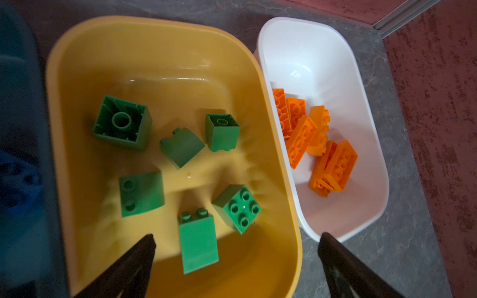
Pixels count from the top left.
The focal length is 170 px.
From the camera's view, does putting your hand on the left side of the green lego at (236, 205) and pushing move the green lego at (236, 205) toward the studded orange lego at (318, 114)?
A. yes
B. no
A. yes
If this photo were cropped to just its left half, would most of the studded orange lego at (318, 114) survive the crop?
A. no
B. yes
A. no
